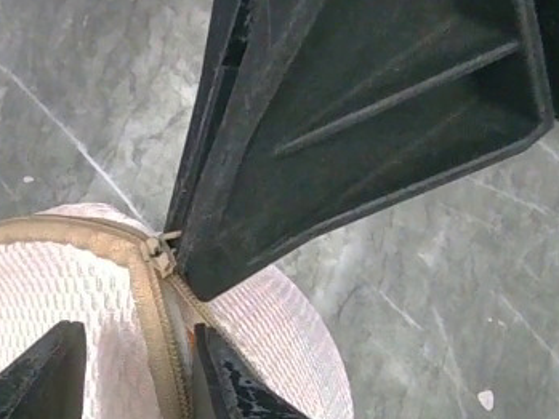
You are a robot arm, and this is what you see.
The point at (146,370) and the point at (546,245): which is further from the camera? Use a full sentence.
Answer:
Of the pair the point at (146,370) and the point at (546,245), the one farther out is the point at (546,245).
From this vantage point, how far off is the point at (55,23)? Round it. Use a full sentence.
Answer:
The point at (55,23) lies at roughly 40 cm from the camera.
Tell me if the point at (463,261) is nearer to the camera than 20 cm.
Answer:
No.
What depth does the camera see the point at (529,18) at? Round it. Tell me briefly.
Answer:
The point at (529,18) is at a depth of 13 cm.
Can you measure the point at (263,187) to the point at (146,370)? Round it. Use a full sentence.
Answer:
Measured point to point, the point at (263,187) and the point at (146,370) are 5 cm apart.
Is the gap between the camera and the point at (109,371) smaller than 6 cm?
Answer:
No.
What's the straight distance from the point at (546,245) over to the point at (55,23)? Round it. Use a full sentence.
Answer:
The point at (55,23) lies at a distance from the point at (546,245) of about 31 cm.
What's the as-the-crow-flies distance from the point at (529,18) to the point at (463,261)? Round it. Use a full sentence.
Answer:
The vector from the point at (529,18) to the point at (463,261) has a length of 29 cm.
